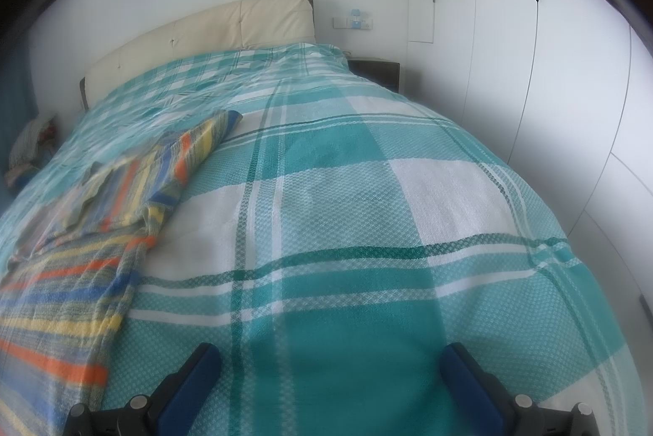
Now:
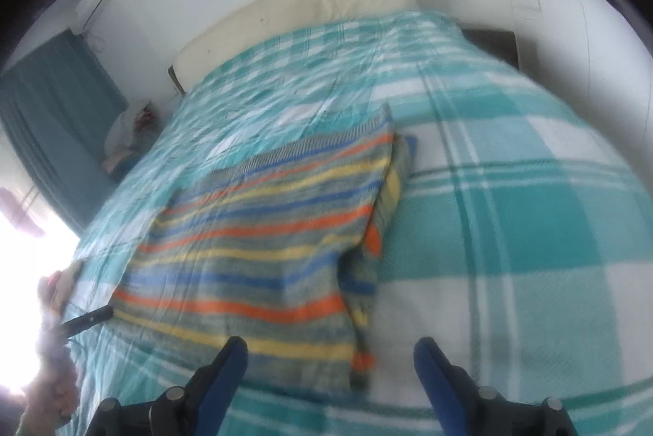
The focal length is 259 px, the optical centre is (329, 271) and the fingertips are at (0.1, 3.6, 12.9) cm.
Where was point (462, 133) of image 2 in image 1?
[282, 110]
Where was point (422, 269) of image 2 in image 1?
[212, 185]
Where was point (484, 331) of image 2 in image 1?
[251, 210]
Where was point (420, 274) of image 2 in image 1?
[209, 189]
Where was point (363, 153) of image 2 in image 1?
[193, 129]
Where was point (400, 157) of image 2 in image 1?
[217, 122]
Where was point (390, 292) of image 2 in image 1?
[185, 202]
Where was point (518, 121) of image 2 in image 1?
[337, 99]
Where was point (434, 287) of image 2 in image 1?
[216, 193]
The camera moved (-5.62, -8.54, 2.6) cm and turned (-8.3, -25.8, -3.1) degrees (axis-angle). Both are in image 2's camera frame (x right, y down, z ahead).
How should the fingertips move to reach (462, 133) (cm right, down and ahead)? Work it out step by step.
Match in image 1: (282, 110)
Lens distortion: noticeable, but triangulation still works here
Corrected for the turn = (282, 110) rotated by (8.3, 25.8, 3.1) degrees = (414, 47)
Shift in y = 47 − 133 = -86 px
Pixels from centre = 47 − 271 = -224 px
Depth = (focal length × move down − pixels from centre × move ahead) / shift = (259 × (-8.54) − (-224) × 2.6) / (-86) = (-2211.86 − (-582.4)) / (-86) = -1629.46 / (-86) = 18.9 cm
Right of the camera ≈ 12.1 cm
Down from the camera ≈ -12.6 cm
Offset = (right, down, depth) − fingertips = (12.1, -12.6, 18.9) − (0.1, 3.6, 12.9) = (12.0, -16.2, 6.0) cm
Between the fingers? no
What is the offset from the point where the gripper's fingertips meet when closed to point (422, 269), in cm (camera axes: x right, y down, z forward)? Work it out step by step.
Match in image 1: (212, 185)
Lens distortion: too large to triangulate
Depth by eye ≈ 14.3 cm
Right of the camera ≈ 5.4 cm
Down from the camera ≈ -0.1 cm
Offset = (right, down, depth) − fingertips = (5.4, -0.1, 14.3) − (0.1, 3.6, 12.9) = (5.3, -3.7, 1.4) cm
Between the fingers? no
